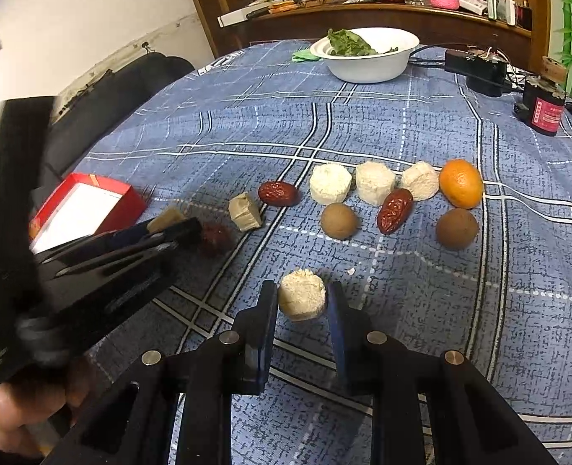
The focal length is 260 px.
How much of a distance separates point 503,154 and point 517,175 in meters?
0.021

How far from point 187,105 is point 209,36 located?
3.609 ft

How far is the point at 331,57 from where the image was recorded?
25.2 centimetres

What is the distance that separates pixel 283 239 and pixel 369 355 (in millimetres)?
105

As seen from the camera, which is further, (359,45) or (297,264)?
(359,45)

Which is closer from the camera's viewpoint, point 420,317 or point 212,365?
point 212,365

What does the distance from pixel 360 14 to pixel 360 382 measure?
0.792 m

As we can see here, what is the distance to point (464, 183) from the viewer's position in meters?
0.126

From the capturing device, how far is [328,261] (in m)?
0.147

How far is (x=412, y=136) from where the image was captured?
0.194m

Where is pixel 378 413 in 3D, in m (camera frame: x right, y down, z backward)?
(0.021, 0.043, -0.047)

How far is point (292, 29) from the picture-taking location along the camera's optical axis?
685 millimetres

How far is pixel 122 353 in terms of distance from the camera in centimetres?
13.8

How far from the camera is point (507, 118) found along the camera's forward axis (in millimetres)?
187

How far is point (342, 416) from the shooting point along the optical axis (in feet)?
0.305

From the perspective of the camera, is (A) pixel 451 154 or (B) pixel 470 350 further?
(A) pixel 451 154

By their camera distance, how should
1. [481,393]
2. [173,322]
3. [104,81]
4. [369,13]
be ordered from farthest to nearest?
[104,81] > [369,13] > [173,322] > [481,393]

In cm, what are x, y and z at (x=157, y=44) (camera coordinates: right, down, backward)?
(-76.8, -107.9, -106.2)

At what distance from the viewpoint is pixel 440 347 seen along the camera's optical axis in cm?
9.9

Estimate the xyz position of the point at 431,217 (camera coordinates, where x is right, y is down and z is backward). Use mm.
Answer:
(92, -9, -145)

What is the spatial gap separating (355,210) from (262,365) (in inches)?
4.78

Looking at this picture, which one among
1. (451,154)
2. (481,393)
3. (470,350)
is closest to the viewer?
(481,393)

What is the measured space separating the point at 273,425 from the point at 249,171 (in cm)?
18.7
